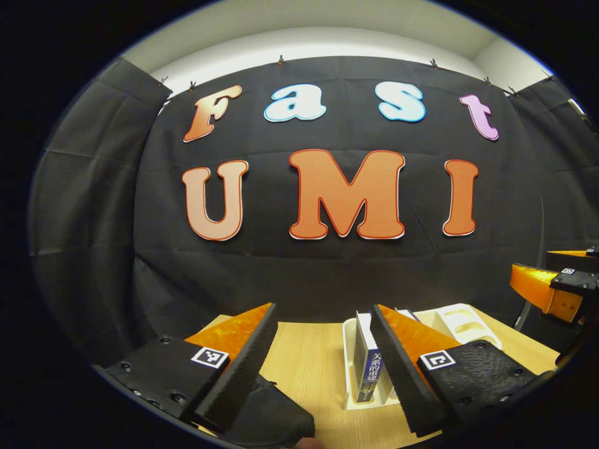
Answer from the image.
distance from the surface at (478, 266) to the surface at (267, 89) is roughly 123.9 cm
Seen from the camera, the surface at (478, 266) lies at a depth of 53.2 cm.
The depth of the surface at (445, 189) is 56.3 cm.
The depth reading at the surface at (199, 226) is 75.7 cm.
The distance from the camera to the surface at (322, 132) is 65.1 cm.
